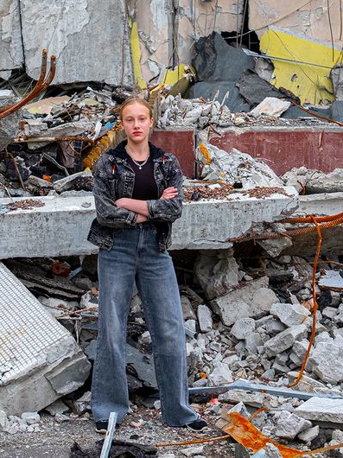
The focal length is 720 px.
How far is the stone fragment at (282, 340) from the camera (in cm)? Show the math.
Edge pixels: (264, 352), (307, 328)
Physical size ≈ 29.9 cm
Size in pixels = √((307 - 264)² + (352 - 328)²) = 49 px
Distance from the camera = focal length · physical size / size in pixels = 720 · 29.9 / 49 = 439.3 cm
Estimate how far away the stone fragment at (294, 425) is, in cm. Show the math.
Edge pixels: (273, 425), (312, 425)
Physical size ≈ 18.8 cm
Size in pixels = 312 - 273 = 39 px
Distance from the camera = focal length · physical size / size in pixels = 720 · 18.8 / 39 = 347.1 cm
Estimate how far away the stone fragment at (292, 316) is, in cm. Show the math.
Edge pixels: (270, 313), (309, 316)
Physical size ≈ 24.8 cm
Size in pixels = √((309 - 270)² + (316 - 313)²) = 39 px
Distance from the camera = focal length · physical size / size in pixels = 720 · 24.8 / 39 = 457.8 cm
